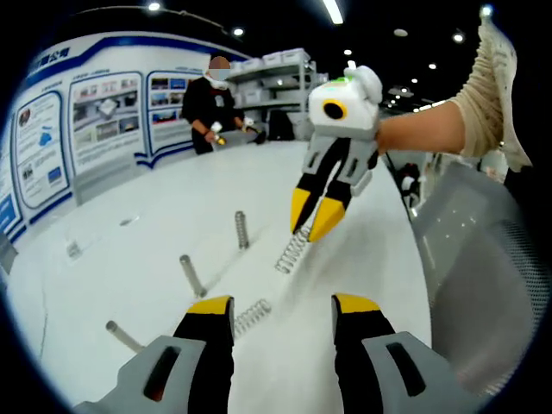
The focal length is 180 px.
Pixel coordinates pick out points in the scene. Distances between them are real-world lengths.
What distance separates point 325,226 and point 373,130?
115 mm

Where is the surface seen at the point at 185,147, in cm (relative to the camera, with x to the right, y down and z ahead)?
(-129.1, -86.6, 217.3)

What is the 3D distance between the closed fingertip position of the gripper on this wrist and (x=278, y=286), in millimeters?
91

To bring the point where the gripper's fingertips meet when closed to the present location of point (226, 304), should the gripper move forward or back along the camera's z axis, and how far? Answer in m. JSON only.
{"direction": "back", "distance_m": 0.022}

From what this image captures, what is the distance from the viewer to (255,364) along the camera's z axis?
0.383 feet

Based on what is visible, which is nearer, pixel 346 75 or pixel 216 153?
pixel 346 75

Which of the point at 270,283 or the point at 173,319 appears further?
the point at 270,283

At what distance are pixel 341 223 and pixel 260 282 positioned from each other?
18.5cm

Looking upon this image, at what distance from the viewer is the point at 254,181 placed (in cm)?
55.4

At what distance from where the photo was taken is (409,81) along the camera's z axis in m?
3.296

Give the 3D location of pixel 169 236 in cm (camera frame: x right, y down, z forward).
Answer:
(-20.1, 4.7, 29.1)

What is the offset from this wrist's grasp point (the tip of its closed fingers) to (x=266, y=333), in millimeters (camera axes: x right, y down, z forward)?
(-15, 59, 32)

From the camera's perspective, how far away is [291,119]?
7.158 ft

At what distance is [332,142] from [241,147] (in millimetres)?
1289

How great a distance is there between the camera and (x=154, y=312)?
0.152 meters

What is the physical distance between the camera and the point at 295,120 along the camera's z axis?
2.216 m

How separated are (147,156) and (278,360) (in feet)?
7.680

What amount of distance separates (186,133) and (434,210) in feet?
8.713

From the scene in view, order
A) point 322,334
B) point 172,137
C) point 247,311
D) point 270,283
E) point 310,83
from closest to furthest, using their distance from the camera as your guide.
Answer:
point 322,334 < point 247,311 < point 270,283 < point 172,137 < point 310,83

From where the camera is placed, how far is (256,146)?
138.1cm

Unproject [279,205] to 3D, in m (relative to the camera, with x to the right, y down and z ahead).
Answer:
(0.000, -0.011, 0.394)

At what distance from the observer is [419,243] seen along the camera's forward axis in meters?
0.259

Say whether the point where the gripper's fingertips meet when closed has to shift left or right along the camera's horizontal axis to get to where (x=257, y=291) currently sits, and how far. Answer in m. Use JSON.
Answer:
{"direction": "left", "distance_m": 0.028}

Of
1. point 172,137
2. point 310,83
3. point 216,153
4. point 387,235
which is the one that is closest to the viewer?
point 387,235

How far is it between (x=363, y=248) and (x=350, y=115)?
0.623ft

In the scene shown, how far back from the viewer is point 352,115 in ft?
0.512

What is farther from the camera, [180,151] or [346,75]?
[180,151]
